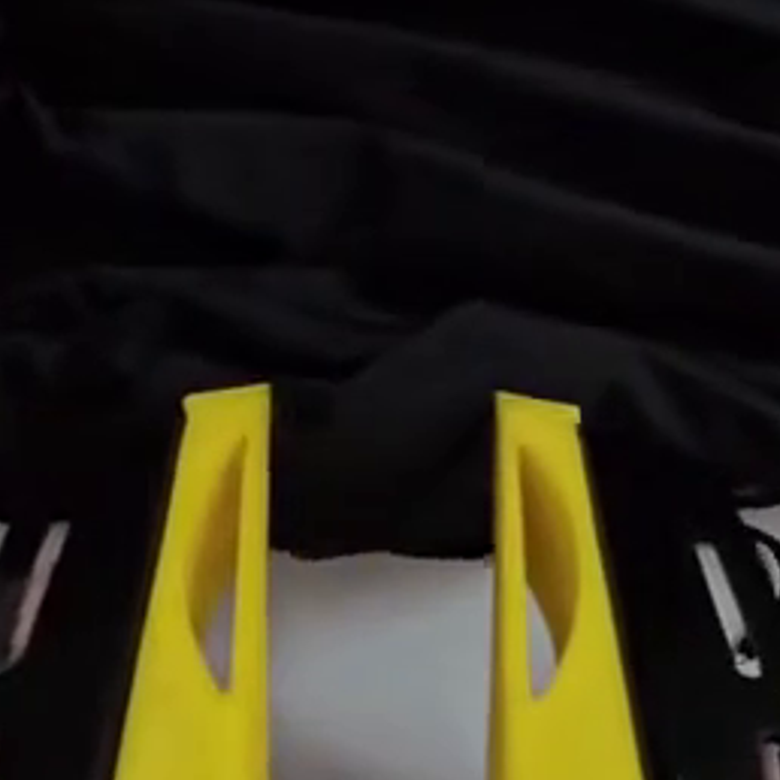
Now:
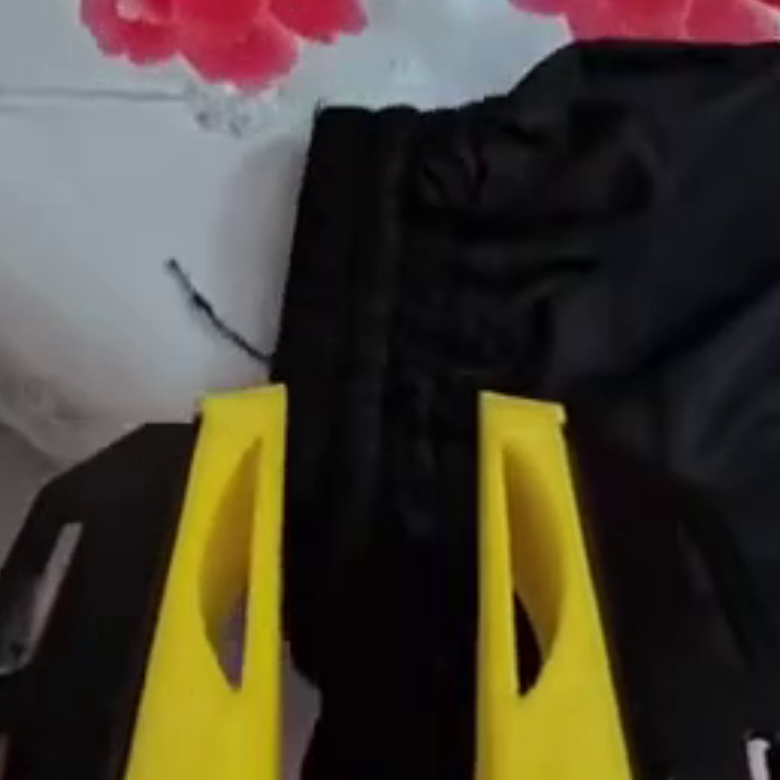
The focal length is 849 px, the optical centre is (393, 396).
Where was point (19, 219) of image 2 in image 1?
out of view
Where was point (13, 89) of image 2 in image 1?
out of view
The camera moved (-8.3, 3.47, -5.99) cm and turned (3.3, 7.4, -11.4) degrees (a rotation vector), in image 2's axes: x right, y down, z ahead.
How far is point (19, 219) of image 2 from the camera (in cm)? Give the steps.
In image 1: out of view, so can't triangulate
Estimated depth ≈ 24.5 cm
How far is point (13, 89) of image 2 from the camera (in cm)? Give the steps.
In image 1: out of view, so can't triangulate
Estimated depth ≈ 24.8 cm
